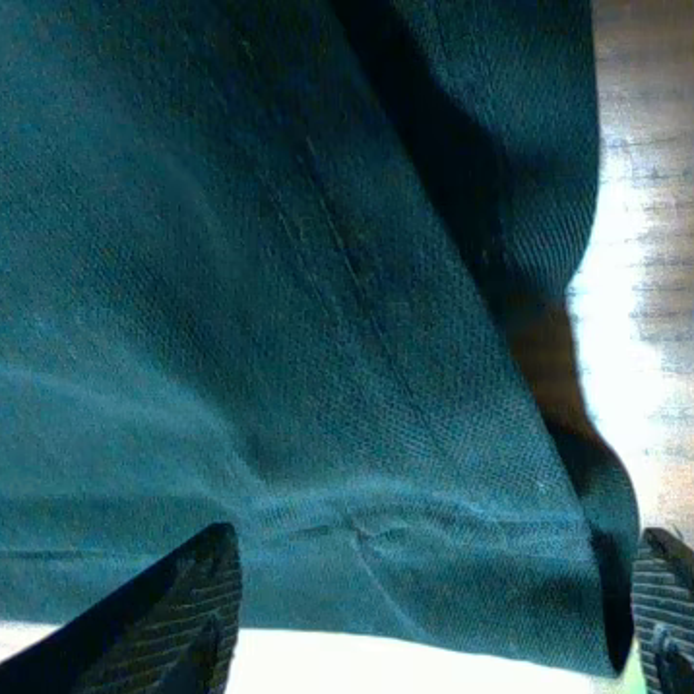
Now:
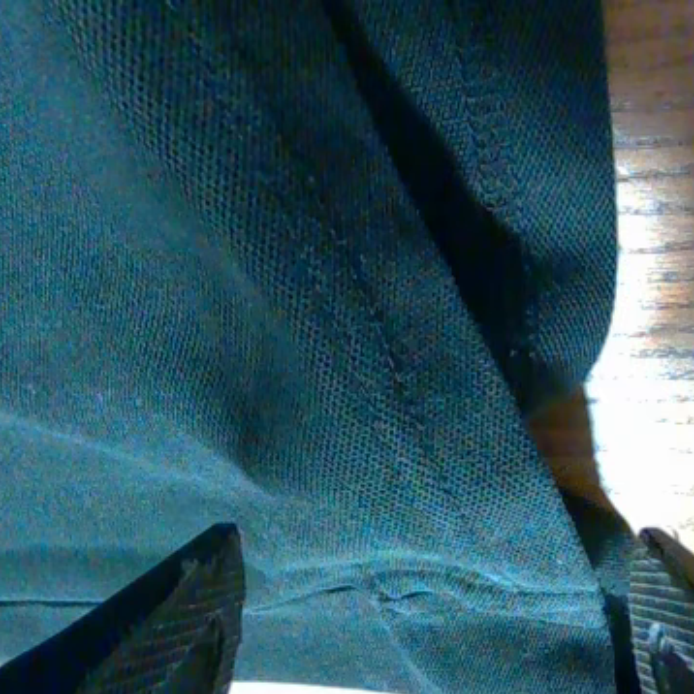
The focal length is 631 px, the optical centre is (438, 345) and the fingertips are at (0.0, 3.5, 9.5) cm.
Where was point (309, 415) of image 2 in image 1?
[257, 322]
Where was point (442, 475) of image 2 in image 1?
[408, 388]
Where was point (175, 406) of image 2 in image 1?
[116, 322]
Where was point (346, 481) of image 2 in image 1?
[303, 397]
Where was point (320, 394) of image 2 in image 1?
[268, 295]
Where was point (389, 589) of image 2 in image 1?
[366, 526]
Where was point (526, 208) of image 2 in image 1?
[496, 94]
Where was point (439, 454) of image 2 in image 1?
[403, 364]
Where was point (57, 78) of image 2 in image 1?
out of view
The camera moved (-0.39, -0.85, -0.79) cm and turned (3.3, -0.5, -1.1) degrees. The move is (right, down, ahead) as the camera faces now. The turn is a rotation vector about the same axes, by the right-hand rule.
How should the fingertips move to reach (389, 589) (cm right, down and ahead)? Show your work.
In image 1: (366, 526)
Lens distortion: small, but the point shifts too little to triangulate reliably
Depth ≈ 14.5 cm
Right of the camera = (x - centre x) · depth / focal length = (389 - 438) · 14.5 / 631 = -1.1 cm
Down from the camera = (y - centre y) · depth / focal length = (589 - 345) · 14.5 / 631 = 5.6 cm
Offset = (right, down, depth) - fingertips = (-1.1, 5.6, 14.5) - (0.0, 3.5, 9.5) = (-1.1, 2.1, 5.0) cm
Is that point where the fingertips would close? no
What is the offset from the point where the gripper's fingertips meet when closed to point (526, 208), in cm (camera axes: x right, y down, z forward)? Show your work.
In image 1: (496, 94)
Lens distortion: small
With the camera's turn undone = (496, 94) rotated by (-3.3, 0.5, 1.1) degrees = (505, 136)
Shift in y = 136 - 208 = -72 px
Pixels from centre = 136 - 345 = -209 px
Depth = (focal length · move down - pixels from centre · move ahead) / shift = (631 · (-0.85) - (-209) · (-0.79)) / (-72) = (-536.35 - 165.11) / (-72) = -701.46 / (-72) = 9.7 cm
Right of the camera = (x - centre x) · depth / focal length = (526 - 438) · 9.7 / 631 = 1.4 cm
Down from the camera = (y - centre y) · depth / focal length = (208 - 345) · 9.7 / 631 = -2.1 cm
Offset = (right, down, depth) - fingertips = (1.4, -2.1, 9.7) - (0.0, 3.5, 9.5) = (1.4, -5.6, 0.2) cm
Is that point where the fingertips would close? no
